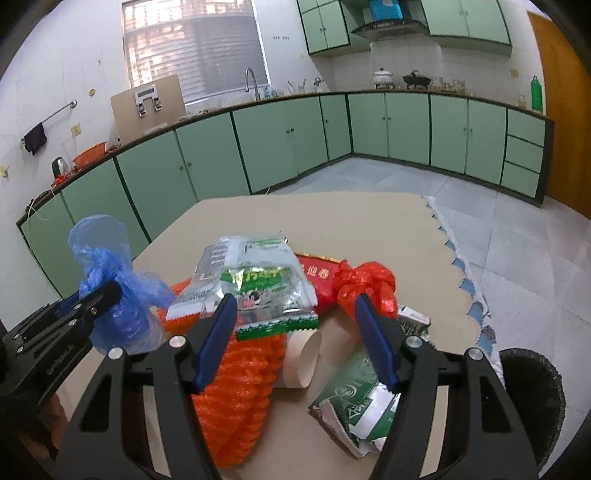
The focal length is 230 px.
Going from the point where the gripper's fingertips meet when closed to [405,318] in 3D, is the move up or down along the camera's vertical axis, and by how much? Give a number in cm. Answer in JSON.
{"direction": "down", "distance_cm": 2.5}

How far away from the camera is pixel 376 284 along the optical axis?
0.551 feet

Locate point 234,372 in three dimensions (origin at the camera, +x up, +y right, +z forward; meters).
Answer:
(-0.074, -0.036, 0.109)

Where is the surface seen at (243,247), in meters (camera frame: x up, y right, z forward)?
(-0.006, -0.058, 0.240)

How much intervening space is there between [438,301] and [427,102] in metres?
1.948

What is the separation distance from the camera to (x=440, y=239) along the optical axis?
10.15 inches

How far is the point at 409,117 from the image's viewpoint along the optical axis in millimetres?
1593

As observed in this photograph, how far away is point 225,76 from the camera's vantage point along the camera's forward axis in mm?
1586

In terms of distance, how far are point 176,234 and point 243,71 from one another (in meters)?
2.056

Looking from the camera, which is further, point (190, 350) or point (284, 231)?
point (284, 231)

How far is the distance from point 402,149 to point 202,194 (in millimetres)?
1765

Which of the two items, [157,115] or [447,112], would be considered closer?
[157,115]

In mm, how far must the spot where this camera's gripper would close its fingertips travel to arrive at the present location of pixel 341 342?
85

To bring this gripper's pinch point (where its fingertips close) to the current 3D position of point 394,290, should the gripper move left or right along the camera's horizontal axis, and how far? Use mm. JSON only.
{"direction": "right", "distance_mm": 77}

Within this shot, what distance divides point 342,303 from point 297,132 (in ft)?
6.041

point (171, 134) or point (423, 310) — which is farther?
point (171, 134)

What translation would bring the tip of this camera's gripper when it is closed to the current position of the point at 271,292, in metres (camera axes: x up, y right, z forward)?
(0.005, -0.017, 0.008)

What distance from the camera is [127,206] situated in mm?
1104

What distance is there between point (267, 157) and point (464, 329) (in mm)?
1713

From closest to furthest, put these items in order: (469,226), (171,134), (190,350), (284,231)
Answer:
(190,350)
(284,231)
(469,226)
(171,134)

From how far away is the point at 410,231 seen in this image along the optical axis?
0.953ft

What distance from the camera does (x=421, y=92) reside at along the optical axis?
4.506 feet

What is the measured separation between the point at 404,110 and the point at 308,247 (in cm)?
196.8

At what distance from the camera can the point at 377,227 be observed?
31.6cm

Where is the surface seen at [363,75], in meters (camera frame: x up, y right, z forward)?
(1.957, 0.776, 2.049)

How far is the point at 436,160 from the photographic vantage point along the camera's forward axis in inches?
63.68

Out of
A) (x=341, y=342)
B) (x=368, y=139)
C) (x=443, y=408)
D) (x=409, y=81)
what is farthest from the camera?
(x=368, y=139)
